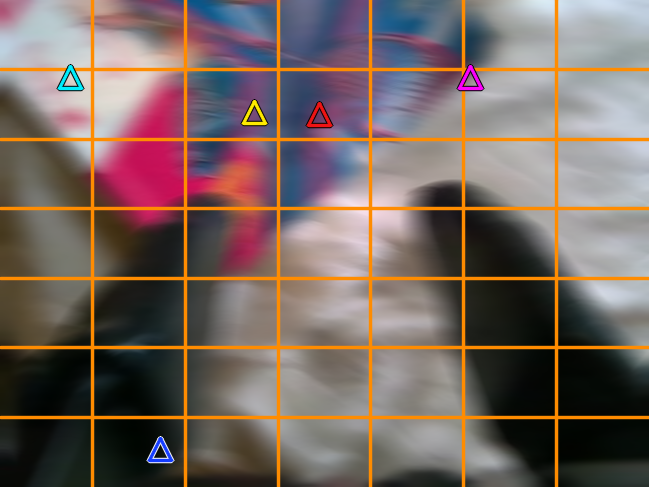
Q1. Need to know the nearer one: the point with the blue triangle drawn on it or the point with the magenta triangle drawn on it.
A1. The point with the blue triangle drawn on it

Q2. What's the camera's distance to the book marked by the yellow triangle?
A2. Around 0.133 metres

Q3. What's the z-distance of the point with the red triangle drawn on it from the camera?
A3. Around 0.139 metres

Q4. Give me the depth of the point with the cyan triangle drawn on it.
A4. Around 0.121 metres

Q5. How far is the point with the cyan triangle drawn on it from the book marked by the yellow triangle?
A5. Around 0.054 metres

